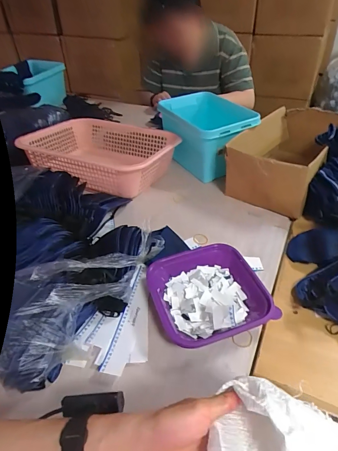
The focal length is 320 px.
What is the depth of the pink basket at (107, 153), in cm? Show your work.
Endpoints: (15, 142), (167, 168)
Actual span ≈ 43.5 cm
Span in pixels = √((167 − 15)² + (168 − 142)²) = 154 px
Depth = focal length × actual span / span in pixels = 320 × 43.5 / 154 = 90.4 cm
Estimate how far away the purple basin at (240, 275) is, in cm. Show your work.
Endpoints: (157, 316), (259, 279)
Actual span ≈ 18.8 cm
Span in pixels = √((259 − 157)² + (316 − 279)²) = 109 px
Depth = focal length × actual span / span in pixels = 320 × 18.8 / 109 = 55.2 cm
